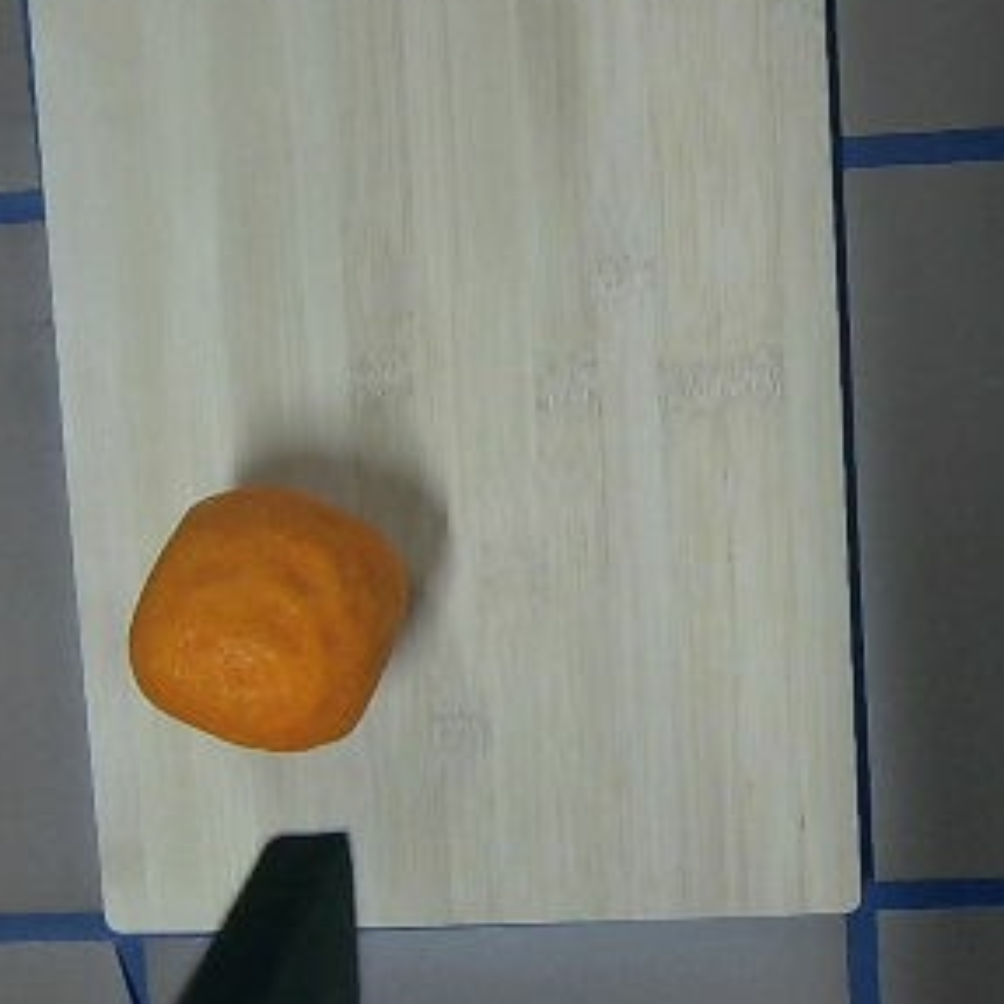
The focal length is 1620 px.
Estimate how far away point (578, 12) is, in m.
0.490
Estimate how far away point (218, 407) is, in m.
0.505
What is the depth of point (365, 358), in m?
0.501
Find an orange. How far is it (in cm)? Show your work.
Position in the image: (274, 599)
Endpoints: (213, 731), (325, 506)
Apparent size = sqrt((325 - 213)**2 + (731 - 506)**2) = 251 px
Physical size ~ 6.7 cm
Distance = focal length * physical size / apparent size = 1620 * 6.7 / 251 = 43.2 cm
